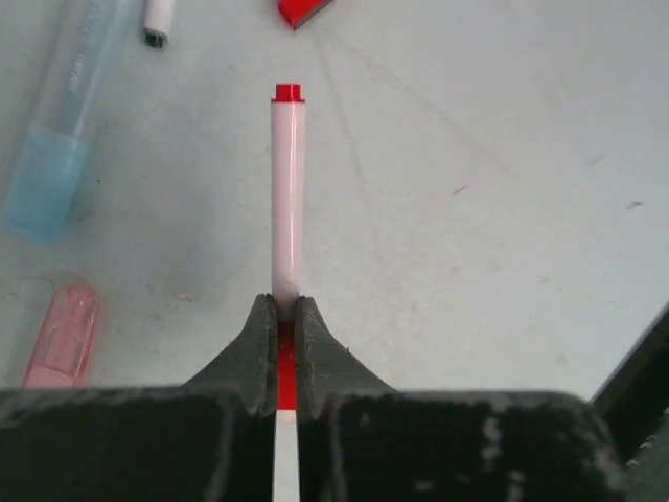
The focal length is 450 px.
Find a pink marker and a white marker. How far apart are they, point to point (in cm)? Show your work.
Pink marker: at (62, 350), depth ≈ 19.0 cm
White marker: at (286, 105), depth ≈ 11.9 cm
Gap across the image ≈ 12.6 cm
Depth gap = 19.0 − 11.9 = 7.1 cm
Straight-line distance = √(gap across the image² + depth gap²) = √(12.6² + 7.1²) = 14.5 cm
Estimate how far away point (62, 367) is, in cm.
19.0
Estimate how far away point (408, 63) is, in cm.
19.0
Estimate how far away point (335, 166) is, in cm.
19.5
